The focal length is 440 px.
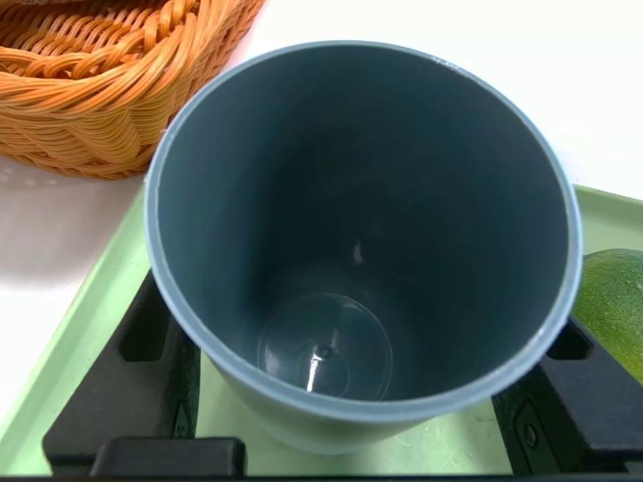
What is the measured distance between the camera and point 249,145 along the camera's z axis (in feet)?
0.334

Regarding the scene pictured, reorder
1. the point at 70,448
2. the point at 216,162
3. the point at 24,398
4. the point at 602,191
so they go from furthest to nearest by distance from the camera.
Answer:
the point at 602,191, the point at 24,398, the point at 216,162, the point at 70,448

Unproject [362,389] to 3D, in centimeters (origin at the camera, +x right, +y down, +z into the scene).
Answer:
(1.4, 5.2, 15.4)

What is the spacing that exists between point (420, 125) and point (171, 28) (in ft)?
0.287

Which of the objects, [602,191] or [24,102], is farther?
[602,191]

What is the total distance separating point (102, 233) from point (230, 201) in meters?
0.109

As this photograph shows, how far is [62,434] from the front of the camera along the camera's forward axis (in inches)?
2.61

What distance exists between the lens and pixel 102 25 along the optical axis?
0.791ft

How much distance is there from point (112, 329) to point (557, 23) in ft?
1.044

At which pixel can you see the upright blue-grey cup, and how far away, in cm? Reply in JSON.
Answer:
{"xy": [362, 227], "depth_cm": 14.2}

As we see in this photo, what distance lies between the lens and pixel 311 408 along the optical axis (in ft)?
0.187

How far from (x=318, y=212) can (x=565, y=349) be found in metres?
0.075

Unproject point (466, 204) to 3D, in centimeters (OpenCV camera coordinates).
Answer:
(3.5, -0.9, 10.7)

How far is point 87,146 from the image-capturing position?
0.161 m

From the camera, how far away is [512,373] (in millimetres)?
63

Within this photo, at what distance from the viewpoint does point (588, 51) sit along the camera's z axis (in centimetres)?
27.8

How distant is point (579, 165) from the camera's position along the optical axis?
0.229 meters

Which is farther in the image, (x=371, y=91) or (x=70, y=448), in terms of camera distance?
(x=371, y=91)
